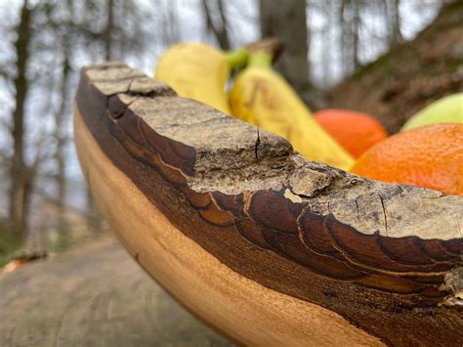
**How far away does the bunch of banana @ (250, 95) sit from the point where this was shot? Round it.**
51 cm

**How far away does the orange fruit @ (352, 129) sit from the point where this was shot? Round it.**
58 cm

**How far away does the yellow fruit @ (282, 112) sit from the point where this was shot? Round it.**
51 cm

**How far away does the point at (143, 174) sit from the point where this was shot? Round it.**
35 cm

**How far away does the point at (203, 203) sit from the point where this was shot? Round it.**
33 cm

**How far away does the point at (288, 217) sit from the point where this was shot? Round it.**
32 cm

**If I'm looking through this camera, how far away is the point at (304, 145)? Round it.**
50 cm

